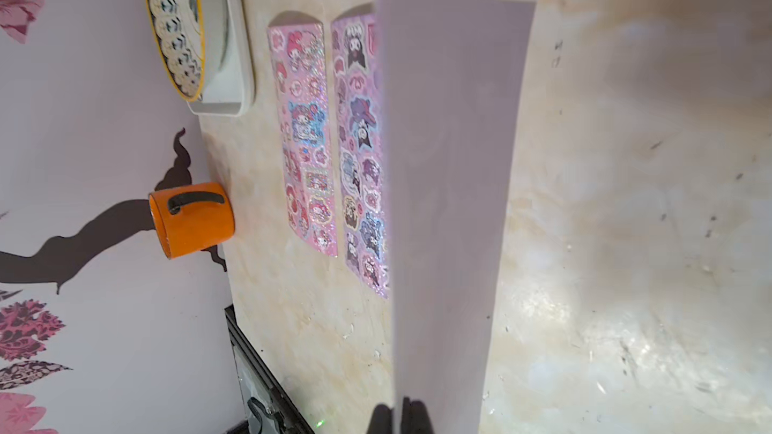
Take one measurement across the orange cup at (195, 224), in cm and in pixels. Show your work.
Physical span ~ 8.7 cm
Edge pixels: (185, 185), (202, 250)
Span in pixels = sqrt((202 - 185)**2 + (250 - 185)**2) = 67 px
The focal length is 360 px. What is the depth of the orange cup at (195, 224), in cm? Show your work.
Depth = focal length * physical span / span in pixels = 360 * 8.7 / 67 = 46.7 cm
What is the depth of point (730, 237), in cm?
11.4
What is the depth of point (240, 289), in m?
0.58
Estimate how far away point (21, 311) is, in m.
0.50
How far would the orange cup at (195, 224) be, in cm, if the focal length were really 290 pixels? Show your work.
Depth = focal length * physical span / span in pixels = 290 * 8.7 / 67 = 37.7 cm
